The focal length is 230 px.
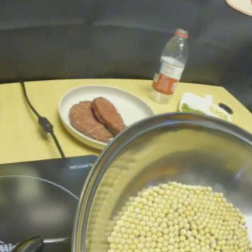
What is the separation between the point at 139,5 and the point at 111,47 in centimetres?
12.8

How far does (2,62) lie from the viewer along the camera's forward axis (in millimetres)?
402

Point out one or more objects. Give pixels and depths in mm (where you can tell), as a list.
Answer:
- cable (41, 122)
- bottle (168, 66)
- steel pot (194, 158): 240 mm

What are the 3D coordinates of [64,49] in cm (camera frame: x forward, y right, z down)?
(43.8, -11.5, -18.5)

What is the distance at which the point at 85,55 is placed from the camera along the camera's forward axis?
0.462m

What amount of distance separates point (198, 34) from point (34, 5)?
37.7 cm

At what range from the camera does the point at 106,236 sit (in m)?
0.159

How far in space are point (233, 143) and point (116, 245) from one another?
0.568 ft

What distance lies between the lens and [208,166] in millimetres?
248

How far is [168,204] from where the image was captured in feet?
0.697

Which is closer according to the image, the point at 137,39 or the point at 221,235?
the point at 221,235

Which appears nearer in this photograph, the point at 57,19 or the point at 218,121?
the point at 218,121

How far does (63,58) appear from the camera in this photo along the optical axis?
1.478 feet

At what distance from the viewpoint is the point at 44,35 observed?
40.3 centimetres

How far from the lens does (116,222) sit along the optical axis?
0.175 m

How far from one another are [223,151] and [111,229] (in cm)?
15.8

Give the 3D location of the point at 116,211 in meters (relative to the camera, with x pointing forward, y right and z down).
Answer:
(0.177, -0.005, 0.079)

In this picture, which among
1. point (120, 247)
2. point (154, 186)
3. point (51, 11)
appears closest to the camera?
point (120, 247)
